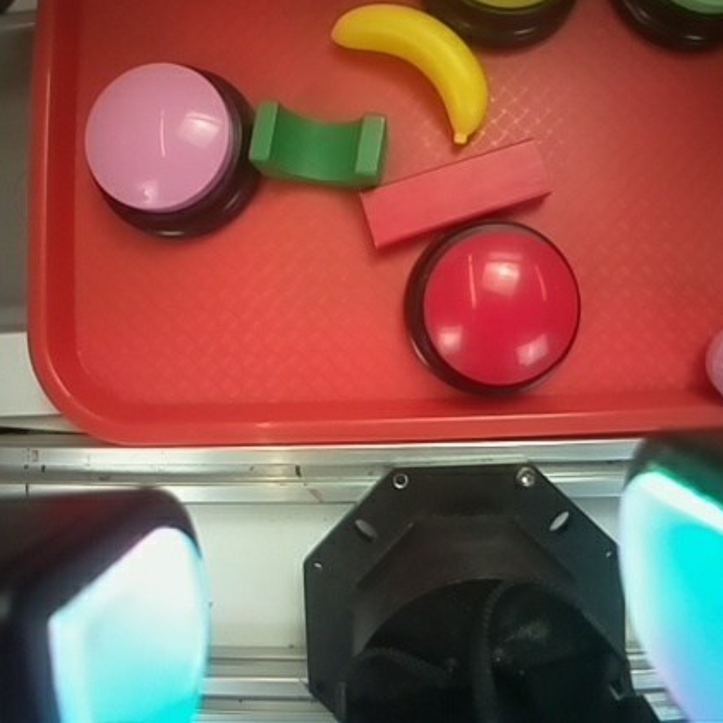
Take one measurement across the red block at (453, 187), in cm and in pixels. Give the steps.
Physical size ≈ 2.8 cm
Edges: (447, 166), (464, 220)
Size in the image = √((464 − 447)² + (220 − 166)²) = 57 px
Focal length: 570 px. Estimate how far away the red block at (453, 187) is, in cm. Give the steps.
Depth = focal length × physical size ÷ size in the image = 570 × 2.8 ÷ 57 = 28.0 cm
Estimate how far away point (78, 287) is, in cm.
28.7
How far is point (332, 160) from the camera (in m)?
0.28
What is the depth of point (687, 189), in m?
0.29
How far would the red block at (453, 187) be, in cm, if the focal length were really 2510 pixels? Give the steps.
Depth = focal length × physical size ÷ size in the image = 2510 × 2.8 ÷ 57 = 123.3 cm
